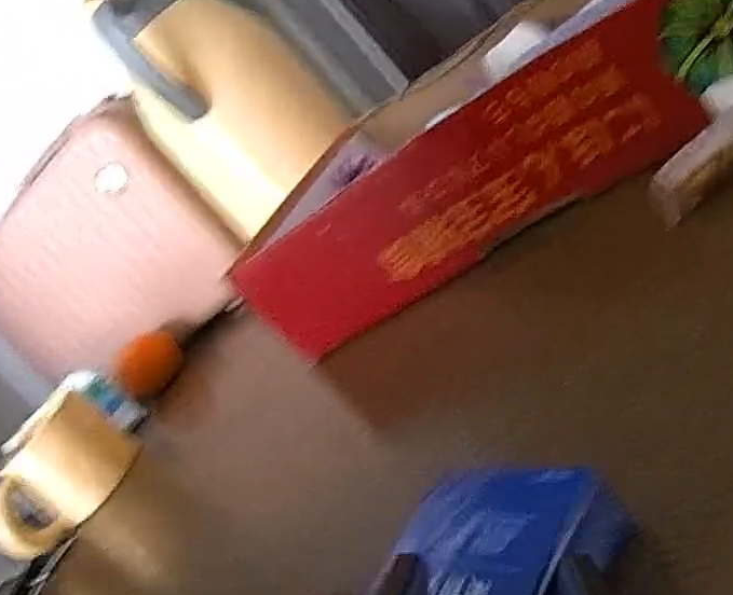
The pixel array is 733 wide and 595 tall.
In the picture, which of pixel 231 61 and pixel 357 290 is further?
pixel 231 61

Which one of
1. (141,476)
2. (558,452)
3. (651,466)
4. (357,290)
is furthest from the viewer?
(141,476)

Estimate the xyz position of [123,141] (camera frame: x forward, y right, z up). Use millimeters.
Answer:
(706, -224, 144)

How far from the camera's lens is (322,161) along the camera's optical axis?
566 millimetres

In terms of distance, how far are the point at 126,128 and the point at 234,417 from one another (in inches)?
13.63

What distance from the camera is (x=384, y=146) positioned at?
0.617m

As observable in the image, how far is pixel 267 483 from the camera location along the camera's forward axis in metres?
0.369

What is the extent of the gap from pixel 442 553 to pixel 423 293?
26.1 cm

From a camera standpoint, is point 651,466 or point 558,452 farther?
point 558,452

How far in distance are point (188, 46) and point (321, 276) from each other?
30.0 centimetres

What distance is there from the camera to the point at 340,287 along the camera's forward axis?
1.378 feet

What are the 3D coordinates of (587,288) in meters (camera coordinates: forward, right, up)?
(0.289, 0.081, 0.004)

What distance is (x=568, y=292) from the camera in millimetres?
298

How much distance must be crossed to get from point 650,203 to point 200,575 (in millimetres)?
254

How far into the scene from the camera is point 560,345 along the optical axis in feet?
0.887

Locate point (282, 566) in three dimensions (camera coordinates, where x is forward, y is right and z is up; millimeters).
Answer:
(292, -34, -101)

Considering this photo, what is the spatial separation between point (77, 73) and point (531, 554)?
317.2cm

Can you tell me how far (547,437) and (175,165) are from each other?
22.45 inches

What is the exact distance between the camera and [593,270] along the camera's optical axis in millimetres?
299

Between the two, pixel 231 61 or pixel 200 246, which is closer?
pixel 231 61

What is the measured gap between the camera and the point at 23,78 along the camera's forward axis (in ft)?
9.771

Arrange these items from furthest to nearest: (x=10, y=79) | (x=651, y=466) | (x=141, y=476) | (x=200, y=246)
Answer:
(x=10, y=79) → (x=200, y=246) → (x=141, y=476) → (x=651, y=466)

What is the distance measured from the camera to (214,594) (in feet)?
1.043
